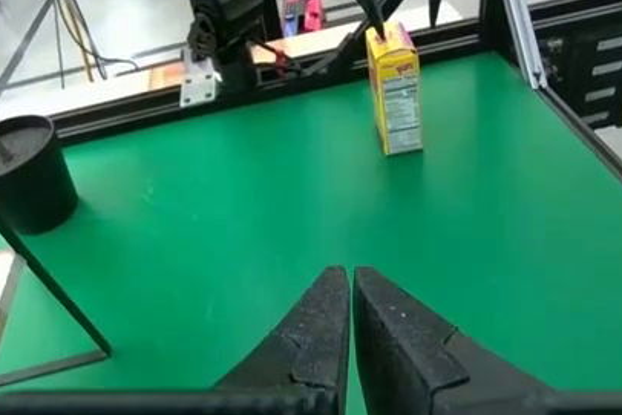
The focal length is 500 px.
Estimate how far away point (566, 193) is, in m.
0.486
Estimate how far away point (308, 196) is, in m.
0.543
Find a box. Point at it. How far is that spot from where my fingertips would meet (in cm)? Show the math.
Where the fingertips would meet: pixel (350, 287), depth ≈ 11.0 cm
Box: pixel (394, 60), depth ≈ 48.9 cm
Ahead = object depth - fingertip depth = 48.9 - 11.0 = 37.9 cm
Right of the fingertips ≈ 7.9 cm
Down from the fingertips ≈ -15.7 cm
Distance = √(ahead² + right² + down²) = √(37.9² + 7.9² + (-15.7)²) = 41.8 cm
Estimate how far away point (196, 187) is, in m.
0.585
